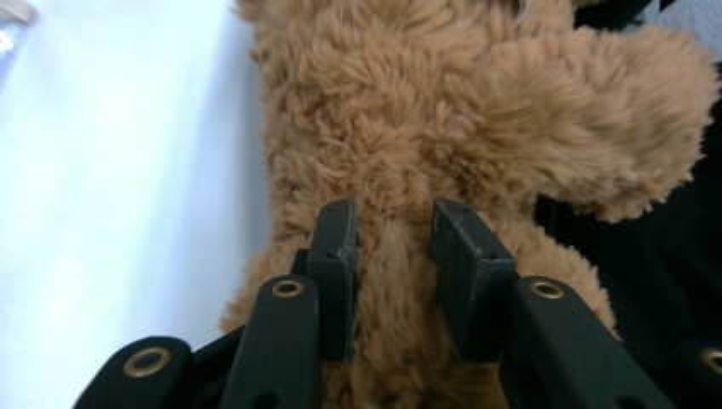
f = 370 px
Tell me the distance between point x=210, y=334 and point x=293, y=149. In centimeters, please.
10.7 centimeters
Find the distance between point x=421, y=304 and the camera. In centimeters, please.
9.8 centimeters
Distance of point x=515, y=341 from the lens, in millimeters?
71 millimeters
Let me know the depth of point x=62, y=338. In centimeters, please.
17.8 centimeters
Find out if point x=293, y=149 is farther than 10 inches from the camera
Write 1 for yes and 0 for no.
0
